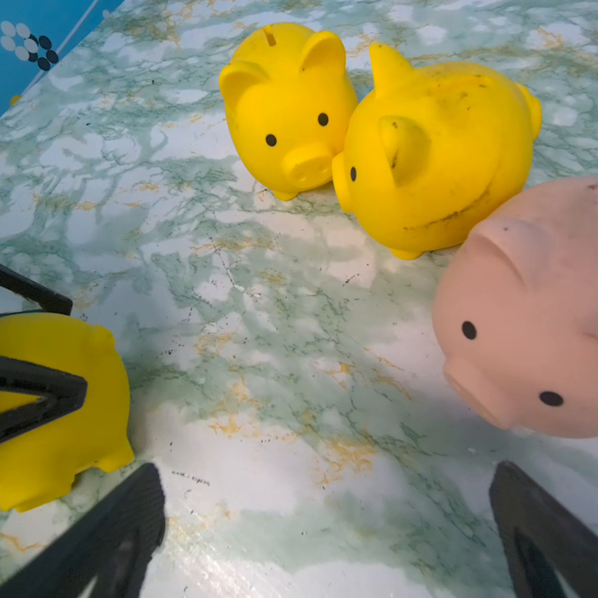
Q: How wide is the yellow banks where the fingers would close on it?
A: 89 mm
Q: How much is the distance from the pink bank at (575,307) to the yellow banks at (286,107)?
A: 187 mm
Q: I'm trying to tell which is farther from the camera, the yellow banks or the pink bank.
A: the yellow banks
